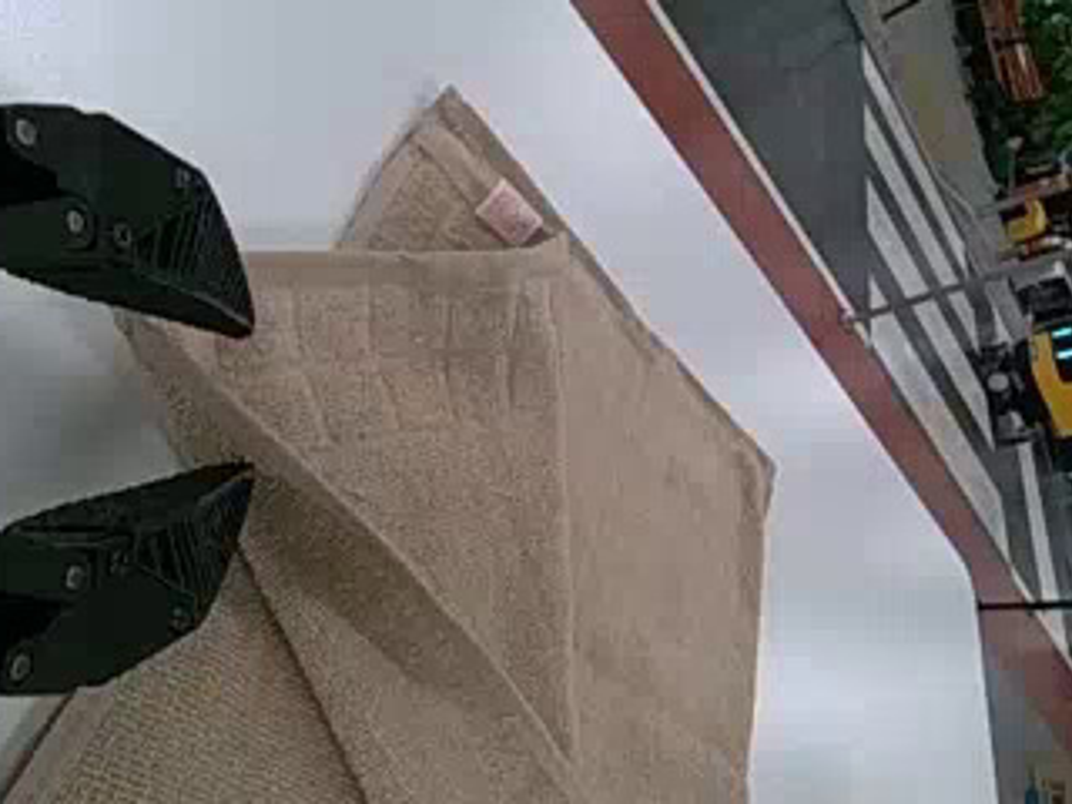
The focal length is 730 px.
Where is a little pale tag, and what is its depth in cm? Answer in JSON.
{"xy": [507, 212], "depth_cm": 34.4}
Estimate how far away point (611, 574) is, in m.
0.35
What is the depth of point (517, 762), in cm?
27.1
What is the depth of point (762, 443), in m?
0.52
